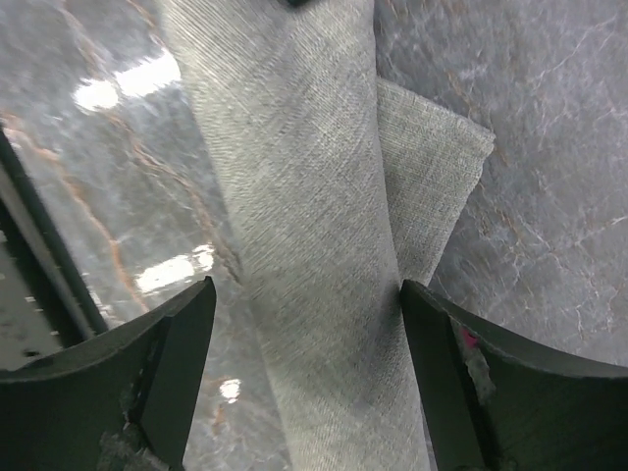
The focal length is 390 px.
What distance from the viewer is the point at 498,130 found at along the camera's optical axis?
151 millimetres

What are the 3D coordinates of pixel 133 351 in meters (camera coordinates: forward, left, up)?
(0.084, 0.039, -0.025)

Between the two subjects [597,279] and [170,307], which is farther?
[597,279]

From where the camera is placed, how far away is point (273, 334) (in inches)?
5.69

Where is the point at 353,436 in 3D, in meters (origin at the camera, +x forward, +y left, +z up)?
(0.149, -0.016, -0.078)

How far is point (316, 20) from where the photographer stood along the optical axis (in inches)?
4.84

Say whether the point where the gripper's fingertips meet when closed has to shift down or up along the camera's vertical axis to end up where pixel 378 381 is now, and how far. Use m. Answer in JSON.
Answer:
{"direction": "down", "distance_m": 0.034}

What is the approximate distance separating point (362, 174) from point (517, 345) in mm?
74

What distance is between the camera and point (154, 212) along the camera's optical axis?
158 millimetres

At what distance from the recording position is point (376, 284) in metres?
0.141

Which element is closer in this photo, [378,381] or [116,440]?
[116,440]

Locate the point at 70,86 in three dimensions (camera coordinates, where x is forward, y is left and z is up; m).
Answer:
(0.144, 0.092, 0.057)

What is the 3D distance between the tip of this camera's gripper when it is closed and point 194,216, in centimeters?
5.6

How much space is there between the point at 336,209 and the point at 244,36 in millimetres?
62

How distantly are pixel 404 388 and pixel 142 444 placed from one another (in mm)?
98

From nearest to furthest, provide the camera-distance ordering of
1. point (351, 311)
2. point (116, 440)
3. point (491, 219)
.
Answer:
point (116, 440) → point (351, 311) → point (491, 219)

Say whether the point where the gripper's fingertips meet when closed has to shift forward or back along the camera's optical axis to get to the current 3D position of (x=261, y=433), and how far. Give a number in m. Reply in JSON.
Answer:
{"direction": "forward", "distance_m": 0.040}

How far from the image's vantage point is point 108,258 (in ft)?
0.535

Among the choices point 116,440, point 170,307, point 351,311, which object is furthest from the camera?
point 351,311

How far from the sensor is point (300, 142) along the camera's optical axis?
0.418ft

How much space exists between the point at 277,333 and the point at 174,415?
0.048 meters

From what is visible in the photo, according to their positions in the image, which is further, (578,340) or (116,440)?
(578,340)

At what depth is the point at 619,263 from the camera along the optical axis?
0.168 meters

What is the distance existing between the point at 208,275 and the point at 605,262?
175 mm

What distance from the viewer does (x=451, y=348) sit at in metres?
0.098

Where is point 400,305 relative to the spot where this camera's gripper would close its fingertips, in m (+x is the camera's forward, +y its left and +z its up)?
(0.004, -0.037, -0.007)

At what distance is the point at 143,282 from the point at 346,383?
0.096 meters
